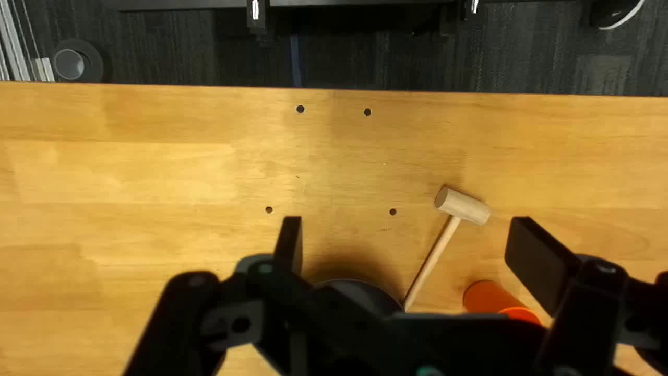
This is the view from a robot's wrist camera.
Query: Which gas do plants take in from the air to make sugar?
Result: Carbon dioxide
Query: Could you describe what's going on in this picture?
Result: A camera looks down past two dark gripper fingers at a light brown tabletop with a few small dark holes in it. A small mallet and an orange cup-like object lie near the gripper, along with a dark rounded object that is partly hidden. Beyond the table's edge there is a dark floor with a roll of tape and some other equipment.
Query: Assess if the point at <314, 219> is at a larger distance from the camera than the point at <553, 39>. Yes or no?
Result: No
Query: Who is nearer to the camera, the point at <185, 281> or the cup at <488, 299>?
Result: Comparing the point at <185, 281> with the cup at <488, 299>, the nearer to the camera is the point at <185, 281>.
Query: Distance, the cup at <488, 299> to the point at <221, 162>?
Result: As the crow flies, the cup at <488, 299> to the point at <221, 162> is 14.9 inches.
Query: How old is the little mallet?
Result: The photo can't show how old the mallet is.
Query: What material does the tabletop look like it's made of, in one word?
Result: Wood
